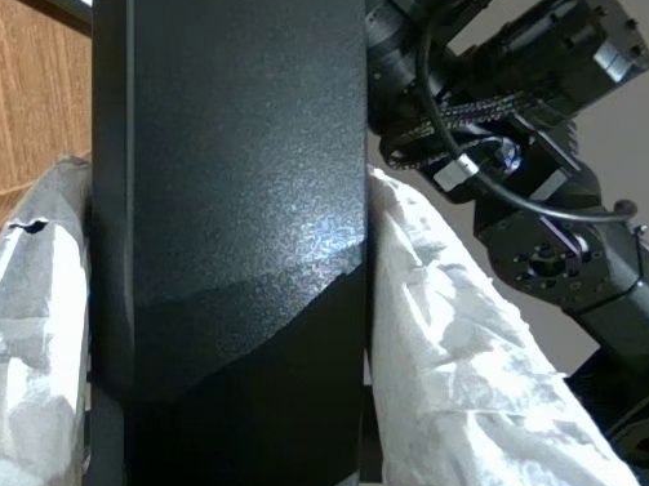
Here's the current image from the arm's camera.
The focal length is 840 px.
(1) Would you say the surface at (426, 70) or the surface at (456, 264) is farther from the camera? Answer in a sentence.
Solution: It would be the surface at (426, 70).
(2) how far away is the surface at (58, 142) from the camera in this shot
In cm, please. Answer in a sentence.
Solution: That's 42.9 cm.
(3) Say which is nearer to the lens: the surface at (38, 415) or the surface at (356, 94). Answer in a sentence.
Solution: The surface at (38, 415) is the nearer one.
